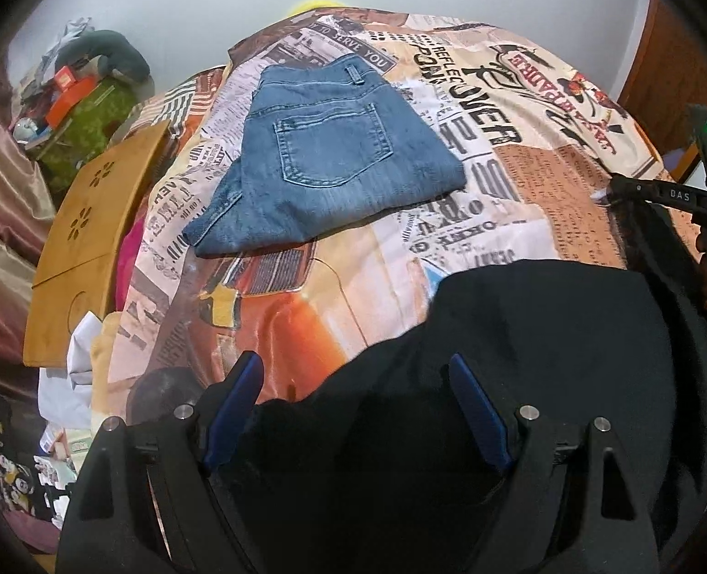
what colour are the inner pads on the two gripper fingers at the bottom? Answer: dark blue
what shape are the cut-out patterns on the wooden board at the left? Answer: like little flowers
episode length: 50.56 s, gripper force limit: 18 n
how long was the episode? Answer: the episode was 50.56 s long.
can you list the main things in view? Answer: folded jeans, black cloth, printed sheet, wooden board, gripper fingers
Say the depth of the surface at 359,347. Answer in millimetres. Number only. Answer: 176
